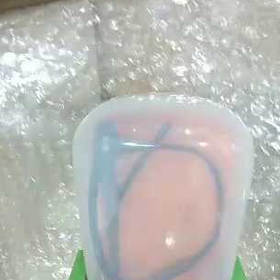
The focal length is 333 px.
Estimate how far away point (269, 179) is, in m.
0.17
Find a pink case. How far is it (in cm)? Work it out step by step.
Location: (162, 229)
Endpoints: (82, 241), (238, 241)
Size in pixels = 238 − 82 = 156 px
True size ≈ 5.7 cm
Distance = focal length × true size ÷ size in pixels = 333 × 5.7 ÷ 156 = 12.2 cm
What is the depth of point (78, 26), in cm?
12.8
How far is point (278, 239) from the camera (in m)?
0.18
